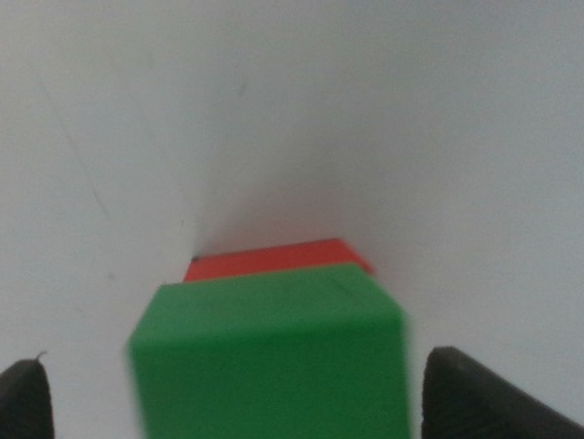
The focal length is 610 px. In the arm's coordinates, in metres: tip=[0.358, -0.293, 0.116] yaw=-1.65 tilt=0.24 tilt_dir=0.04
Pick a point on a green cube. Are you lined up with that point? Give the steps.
Green cube: at (267, 350)
Spot straight below the gripper: (243, 391)
Offset right in the picture: about 0.004 m
Offset up in the picture: about 0.008 m
Picture right, in the arm's axes = (cos(yaw), sin(yaw)) = (cos(-1.65), sin(-1.65)) = (-0.079, -0.997)
Picture up, in the arm's axes = (-sin(yaw), cos(yaw)) = (0.997, -0.079)
Move = offset right * picture right + offset up * picture up = 0.004 * (-0.079, -0.997) + 0.008 * (0.997, -0.079) = (0.008, -0.005) m
Target = tip + move = (0.358, -0.293) + (0.008, -0.005) = (0.366, -0.298) m
Length of the move = sqrt(0.008^2 + (-0.005)^2) = 0.009 m
Lined up (within 0.02 m)? 0.009 < 0.02, so yes
